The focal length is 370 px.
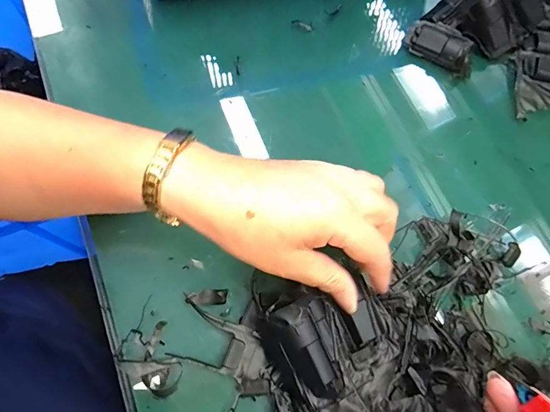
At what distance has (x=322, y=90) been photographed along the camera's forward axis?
0.55 meters

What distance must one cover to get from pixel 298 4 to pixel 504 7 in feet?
0.68

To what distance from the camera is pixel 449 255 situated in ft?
0.96

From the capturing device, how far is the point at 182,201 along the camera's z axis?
7.99 inches

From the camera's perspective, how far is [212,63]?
1.480ft

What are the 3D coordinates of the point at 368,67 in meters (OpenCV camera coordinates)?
(0.131, -0.193, 0.524)

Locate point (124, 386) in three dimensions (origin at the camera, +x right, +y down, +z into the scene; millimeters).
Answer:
(-105, 126, 262)

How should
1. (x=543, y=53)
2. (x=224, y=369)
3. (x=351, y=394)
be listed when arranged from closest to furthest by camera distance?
(x=351, y=394), (x=224, y=369), (x=543, y=53)

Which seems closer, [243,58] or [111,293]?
[111,293]

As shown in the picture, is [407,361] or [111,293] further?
[111,293]

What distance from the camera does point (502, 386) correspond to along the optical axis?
18.6 centimetres

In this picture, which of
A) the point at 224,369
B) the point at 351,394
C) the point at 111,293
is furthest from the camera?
the point at 111,293

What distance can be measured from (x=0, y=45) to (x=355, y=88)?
0.65 metres

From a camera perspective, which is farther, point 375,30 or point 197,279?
point 375,30

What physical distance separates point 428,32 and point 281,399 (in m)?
0.34

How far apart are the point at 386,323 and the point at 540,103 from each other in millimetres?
264

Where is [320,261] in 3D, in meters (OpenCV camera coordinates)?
(0.027, 0.033, 0.225)

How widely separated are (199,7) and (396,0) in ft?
0.77

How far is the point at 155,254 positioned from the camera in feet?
1.05

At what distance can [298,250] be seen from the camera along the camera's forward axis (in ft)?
0.69

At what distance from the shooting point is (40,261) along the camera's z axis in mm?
463

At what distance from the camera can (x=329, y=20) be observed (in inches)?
17.80

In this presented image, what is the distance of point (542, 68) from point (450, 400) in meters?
0.31
